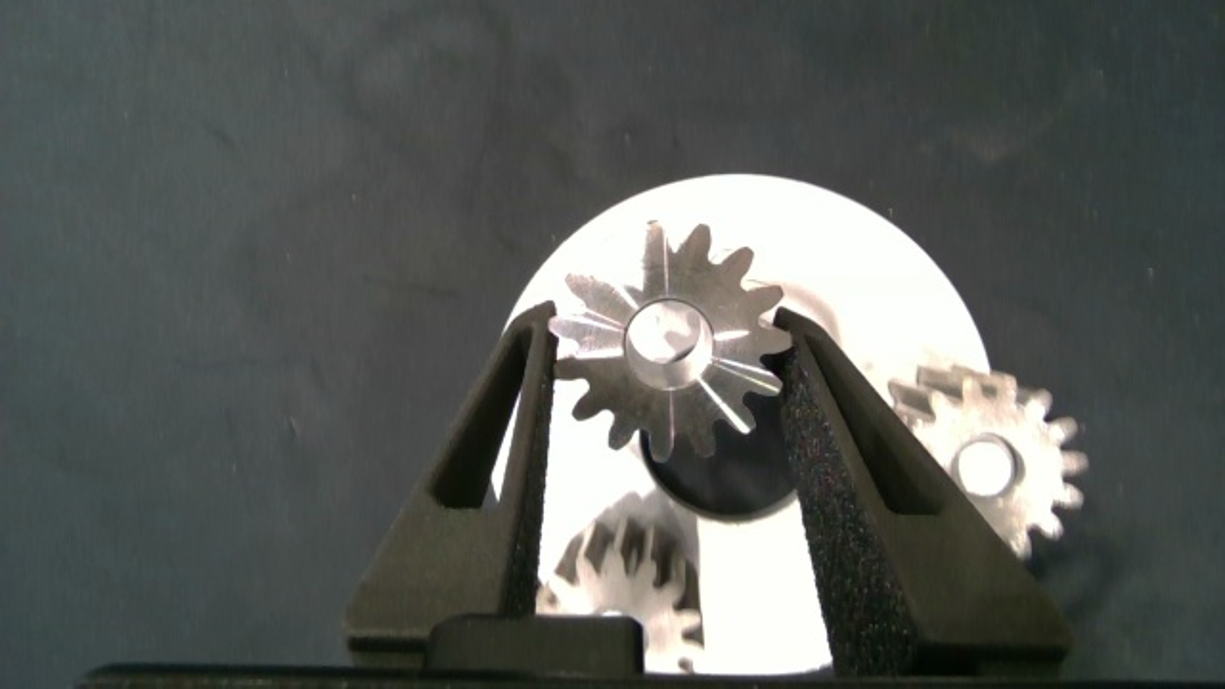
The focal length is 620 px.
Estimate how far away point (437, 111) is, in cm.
18.0
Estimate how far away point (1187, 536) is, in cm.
16.8
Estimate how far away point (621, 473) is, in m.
0.174
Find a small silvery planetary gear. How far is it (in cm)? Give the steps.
Location: (674, 337)
Endpoints: (575, 406), (763, 287)
Size in pixels = √((763 - 575)² + (406 - 287)²) = 222 px
True size ≈ 3.9 cm
Distance = focal length × true size / size in pixels = 620 × 3.9 / 222 = 10.9 cm
